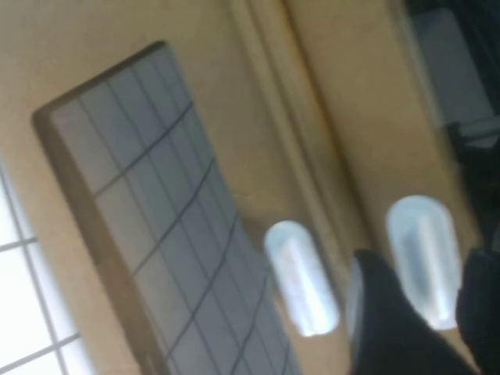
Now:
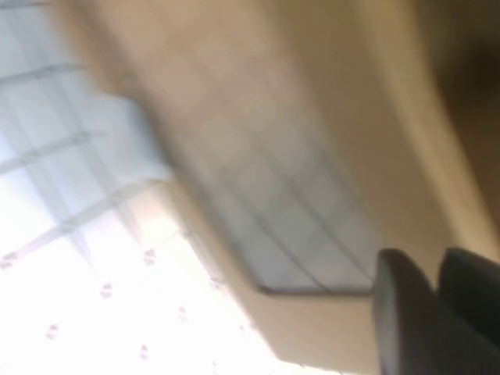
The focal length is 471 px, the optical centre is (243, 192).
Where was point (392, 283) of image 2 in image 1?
on the gripper
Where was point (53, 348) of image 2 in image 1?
out of view
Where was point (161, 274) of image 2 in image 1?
out of view
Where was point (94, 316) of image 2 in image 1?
out of view
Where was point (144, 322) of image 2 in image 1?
out of view
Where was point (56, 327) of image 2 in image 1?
out of view
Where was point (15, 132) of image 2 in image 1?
out of view
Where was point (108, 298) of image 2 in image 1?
out of view
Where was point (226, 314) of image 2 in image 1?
out of view
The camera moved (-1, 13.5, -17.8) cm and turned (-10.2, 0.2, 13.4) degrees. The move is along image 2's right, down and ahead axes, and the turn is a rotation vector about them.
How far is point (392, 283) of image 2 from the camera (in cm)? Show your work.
In image 1: it moves with the camera, so can't triangulate
Depth by eye ≈ 9.5 cm
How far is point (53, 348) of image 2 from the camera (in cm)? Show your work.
In image 1: out of view, so can't triangulate
Depth by eye ≈ 27.6 cm
